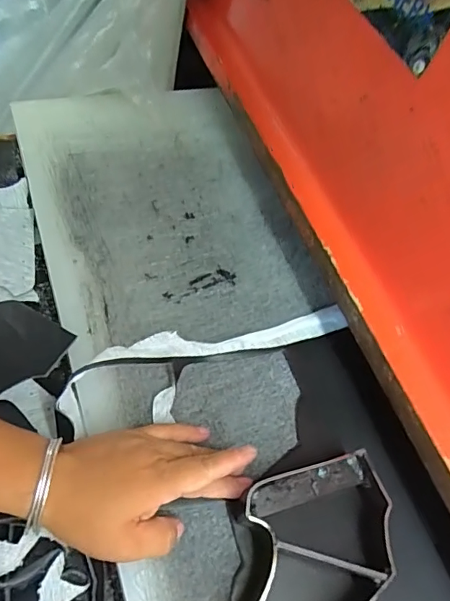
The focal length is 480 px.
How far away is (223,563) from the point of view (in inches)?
13.47

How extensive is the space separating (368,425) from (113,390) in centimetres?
22.2

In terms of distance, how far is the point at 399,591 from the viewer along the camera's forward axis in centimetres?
37.3

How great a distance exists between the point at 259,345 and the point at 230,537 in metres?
0.165

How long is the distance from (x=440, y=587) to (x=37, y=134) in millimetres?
562

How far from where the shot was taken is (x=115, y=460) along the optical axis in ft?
1.028

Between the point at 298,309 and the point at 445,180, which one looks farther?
the point at 298,309

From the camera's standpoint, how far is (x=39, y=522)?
11.56 inches

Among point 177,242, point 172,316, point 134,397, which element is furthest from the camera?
point 177,242

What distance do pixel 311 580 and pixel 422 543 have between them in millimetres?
106

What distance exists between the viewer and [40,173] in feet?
1.628

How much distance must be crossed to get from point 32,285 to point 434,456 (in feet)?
1.238

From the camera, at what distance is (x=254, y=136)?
52.4cm

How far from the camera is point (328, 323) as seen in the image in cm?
47.4

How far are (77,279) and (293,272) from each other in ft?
0.709

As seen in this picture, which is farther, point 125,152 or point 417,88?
point 125,152

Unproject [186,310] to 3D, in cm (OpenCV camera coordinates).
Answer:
(-3.7, 1.0, 45.2)

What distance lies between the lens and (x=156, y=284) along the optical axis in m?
0.459

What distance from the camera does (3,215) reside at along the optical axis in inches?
19.15

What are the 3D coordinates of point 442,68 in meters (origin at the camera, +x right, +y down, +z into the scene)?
(0.135, -0.145, 0.325)

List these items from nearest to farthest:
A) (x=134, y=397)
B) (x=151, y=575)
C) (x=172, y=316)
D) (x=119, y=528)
(x=119, y=528), (x=151, y=575), (x=134, y=397), (x=172, y=316)

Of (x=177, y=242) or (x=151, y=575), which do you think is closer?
(x=151, y=575)

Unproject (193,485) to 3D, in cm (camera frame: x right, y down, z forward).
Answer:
(-2.2, 12.6, 32.2)
